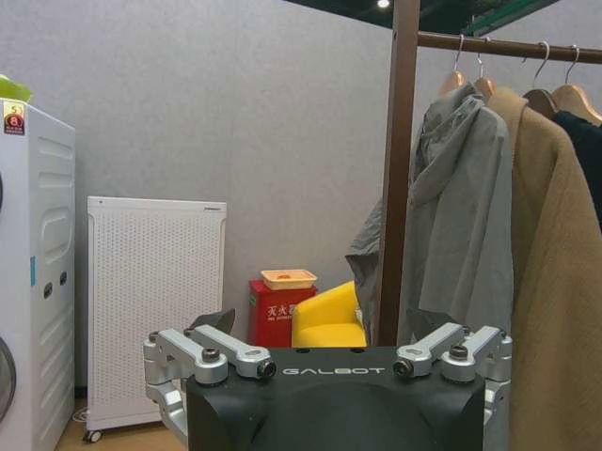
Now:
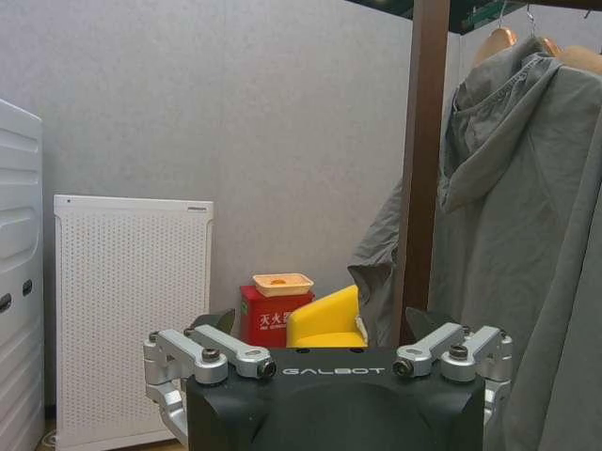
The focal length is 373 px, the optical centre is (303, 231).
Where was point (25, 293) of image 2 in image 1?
[62, 283]
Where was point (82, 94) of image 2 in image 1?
[108, 106]
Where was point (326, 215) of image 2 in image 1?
[329, 215]
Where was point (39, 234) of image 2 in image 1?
[72, 231]
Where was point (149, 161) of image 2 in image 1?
[167, 165]
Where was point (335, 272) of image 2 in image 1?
[335, 268]
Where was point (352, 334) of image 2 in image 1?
[352, 325]
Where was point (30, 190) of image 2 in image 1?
[66, 192]
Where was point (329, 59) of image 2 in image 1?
[332, 71]
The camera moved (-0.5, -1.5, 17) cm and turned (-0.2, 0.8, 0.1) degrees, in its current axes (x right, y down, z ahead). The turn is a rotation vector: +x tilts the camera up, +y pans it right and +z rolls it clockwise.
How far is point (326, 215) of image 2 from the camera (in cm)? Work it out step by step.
Match in image 1: (329, 215)
Lens distortion: small
Corrected for the turn = (329, 215) rotated by (0.2, -0.8, -0.1) degrees = (324, 214)
Disparity in x = 324 - 326 = -2 px, too small to triangulate
Estimated depth: about 215.3 cm
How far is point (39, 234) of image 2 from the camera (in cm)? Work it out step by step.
Match in image 1: (72, 231)
Lens distortion: small
Corrected for the turn = (72, 231) rotated by (0.2, -0.8, -0.1) degrees = (65, 230)
Disparity in x = 65 - 39 = 26 px
Pixels from centre = 65 - 303 = -238 px
Depth = (focal length * move right - pixels from centre * move ahead) / disparity = (373 * (-0.5) - (-238) * 17) / 26 = (-186.5 - (-4046)) / 26 = 3859.5 / 26 = 148.4 cm
